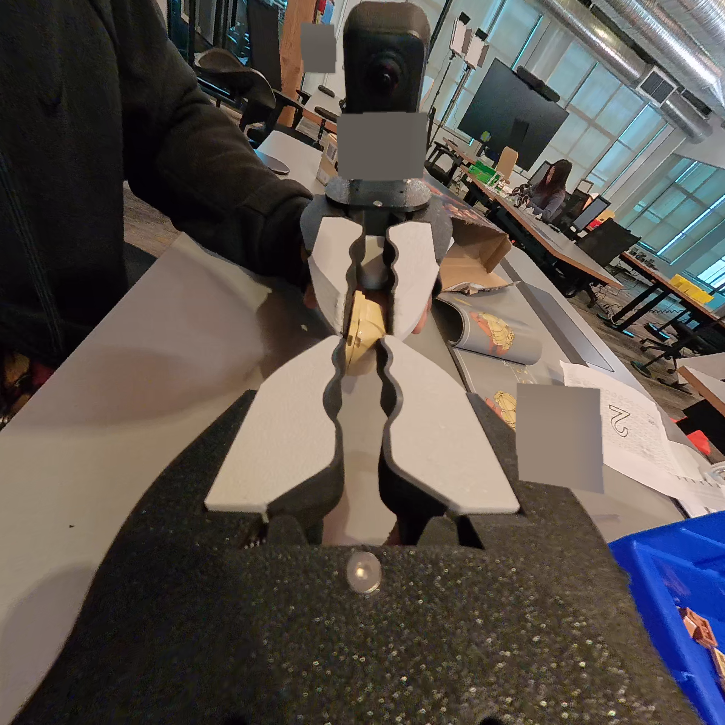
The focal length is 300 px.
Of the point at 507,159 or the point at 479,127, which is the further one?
the point at 479,127

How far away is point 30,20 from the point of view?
0.457 ft

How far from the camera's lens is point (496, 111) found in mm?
4307

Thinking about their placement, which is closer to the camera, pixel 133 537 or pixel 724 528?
pixel 133 537

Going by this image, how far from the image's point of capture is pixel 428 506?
0.219ft

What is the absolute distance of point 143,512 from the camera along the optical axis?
0.06 metres

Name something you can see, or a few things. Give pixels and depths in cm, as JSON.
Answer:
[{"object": "open instruction booklet", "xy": [497, 333], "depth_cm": 36.3}, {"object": "tan assembly", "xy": [358, 341], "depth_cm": 14.0}, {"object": "cardboard box", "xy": [475, 251], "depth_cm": 64.6}]

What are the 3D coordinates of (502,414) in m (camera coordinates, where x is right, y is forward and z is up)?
(0.145, 0.314, -0.053)

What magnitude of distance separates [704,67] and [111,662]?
6.86 meters

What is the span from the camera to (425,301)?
155mm

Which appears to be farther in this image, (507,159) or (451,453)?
(507,159)

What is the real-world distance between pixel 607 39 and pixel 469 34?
2.48 meters

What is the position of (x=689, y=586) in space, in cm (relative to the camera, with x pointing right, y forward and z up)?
(23.0, 21.4, -15.7)

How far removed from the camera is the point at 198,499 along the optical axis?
0.210ft

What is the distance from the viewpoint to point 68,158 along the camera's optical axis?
0.582ft

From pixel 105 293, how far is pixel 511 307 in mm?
566

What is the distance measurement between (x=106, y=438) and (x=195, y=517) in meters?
0.14

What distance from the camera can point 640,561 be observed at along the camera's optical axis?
0.18 m
